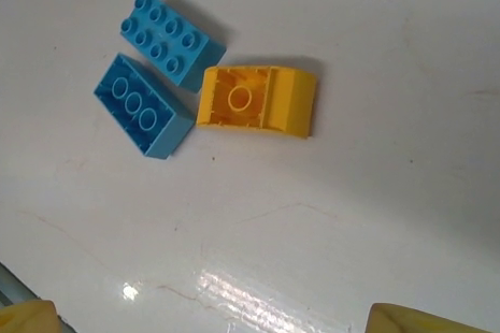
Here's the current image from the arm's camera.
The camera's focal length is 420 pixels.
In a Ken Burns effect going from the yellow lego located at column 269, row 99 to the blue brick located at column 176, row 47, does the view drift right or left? left
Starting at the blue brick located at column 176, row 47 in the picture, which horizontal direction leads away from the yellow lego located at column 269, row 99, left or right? left
